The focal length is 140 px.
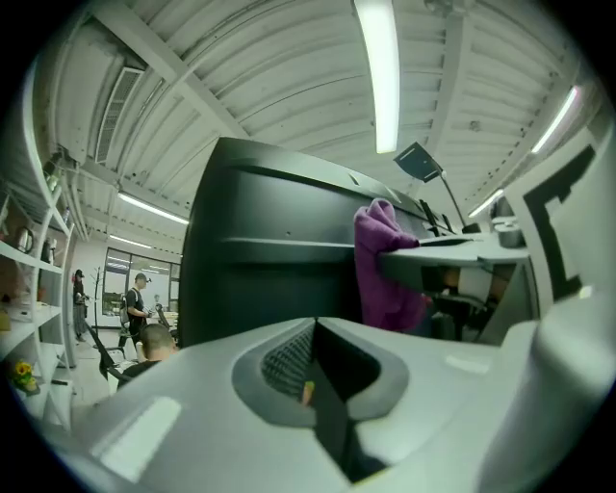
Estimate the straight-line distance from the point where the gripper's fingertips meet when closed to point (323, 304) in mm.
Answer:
50

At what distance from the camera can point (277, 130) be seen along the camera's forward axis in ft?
4.000

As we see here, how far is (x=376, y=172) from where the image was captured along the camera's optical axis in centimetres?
189.0

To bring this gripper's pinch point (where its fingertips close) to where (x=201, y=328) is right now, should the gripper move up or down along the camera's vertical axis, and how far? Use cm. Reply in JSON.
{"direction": "down", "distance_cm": 2.5}

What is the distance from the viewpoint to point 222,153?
196mm

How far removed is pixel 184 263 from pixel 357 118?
1730 millimetres

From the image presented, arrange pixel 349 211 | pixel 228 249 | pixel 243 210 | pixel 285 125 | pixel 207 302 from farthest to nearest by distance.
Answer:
pixel 285 125 > pixel 349 211 > pixel 243 210 > pixel 228 249 > pixel 207 302

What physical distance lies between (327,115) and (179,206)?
270.7cm

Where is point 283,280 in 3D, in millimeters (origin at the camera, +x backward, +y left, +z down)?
(-150, 29, 36)

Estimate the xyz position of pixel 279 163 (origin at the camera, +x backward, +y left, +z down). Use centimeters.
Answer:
(-21.5, 5.1, -13.6)

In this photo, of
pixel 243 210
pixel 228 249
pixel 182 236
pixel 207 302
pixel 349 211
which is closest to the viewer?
pixel 207 302

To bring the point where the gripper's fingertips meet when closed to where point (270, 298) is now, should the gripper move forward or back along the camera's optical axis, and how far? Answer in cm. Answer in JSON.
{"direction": "forward", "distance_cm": 2.9}

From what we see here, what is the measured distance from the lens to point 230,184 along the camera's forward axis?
167mm

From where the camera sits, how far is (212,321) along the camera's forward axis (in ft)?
0.370

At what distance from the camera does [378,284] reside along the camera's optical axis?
0.484 ft

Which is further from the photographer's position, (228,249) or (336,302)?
(336,302)

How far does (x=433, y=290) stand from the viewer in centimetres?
8.3

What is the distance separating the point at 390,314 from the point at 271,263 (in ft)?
0.463

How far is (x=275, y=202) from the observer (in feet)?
0.597

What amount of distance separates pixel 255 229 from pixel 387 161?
7.166ft

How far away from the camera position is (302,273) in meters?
0.160

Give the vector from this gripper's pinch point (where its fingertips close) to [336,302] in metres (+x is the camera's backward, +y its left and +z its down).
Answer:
(-0.054, -0.022, 0.014)

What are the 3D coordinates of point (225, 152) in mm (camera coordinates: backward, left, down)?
(-197, 142, -156)

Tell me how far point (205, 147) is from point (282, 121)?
35.81 inches

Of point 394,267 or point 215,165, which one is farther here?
point 215,165

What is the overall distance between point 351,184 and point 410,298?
0.234m

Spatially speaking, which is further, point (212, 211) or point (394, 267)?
point (212, 211)
